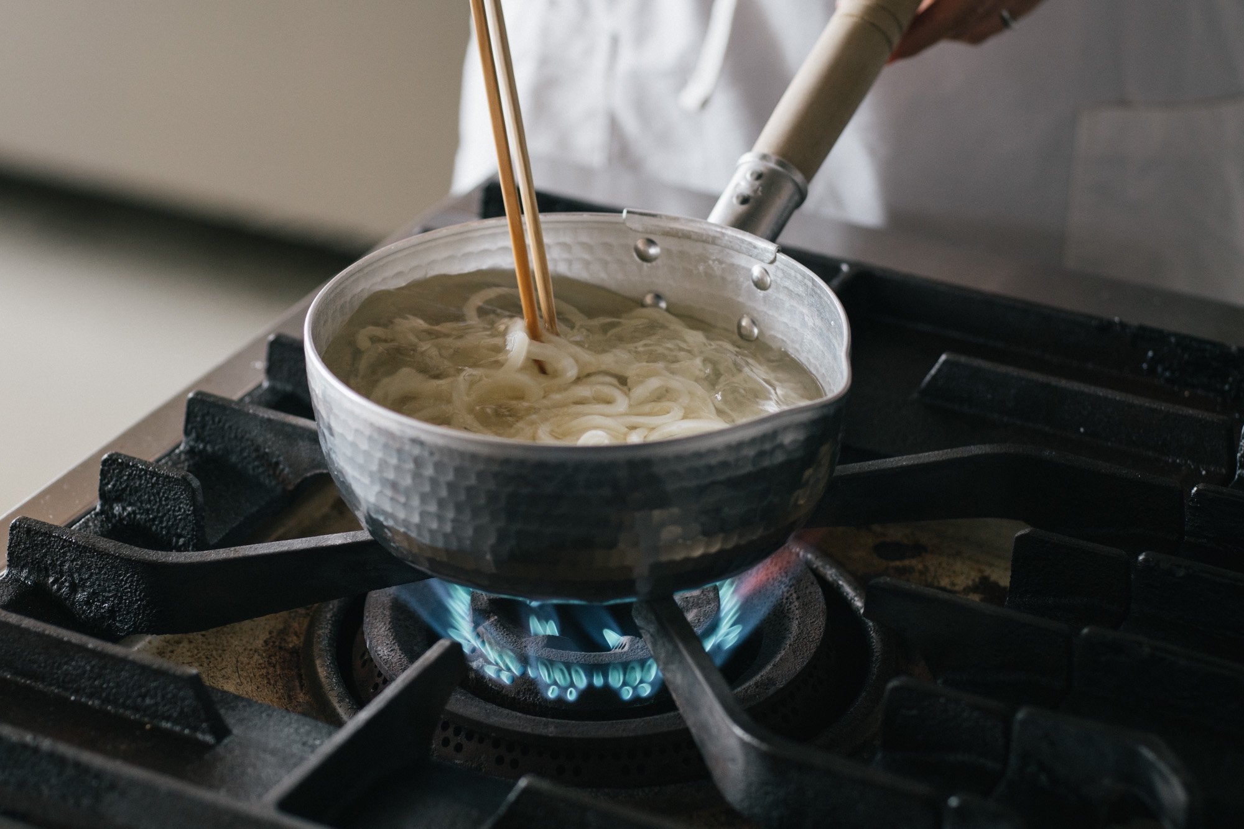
Edge to edge, the hammered aluminum pot @ (x=592, y=487) spans 173 millimetres.
Of the two objects, the perforated burner ring @ (x=645, y=737) and the metal pot rim @ (x=575, y=448), the larger is the perforated burner ring.
Relative to the camera, the metal pot rim @ (x=575, y=448) sits at a depth of 570 millimetres.
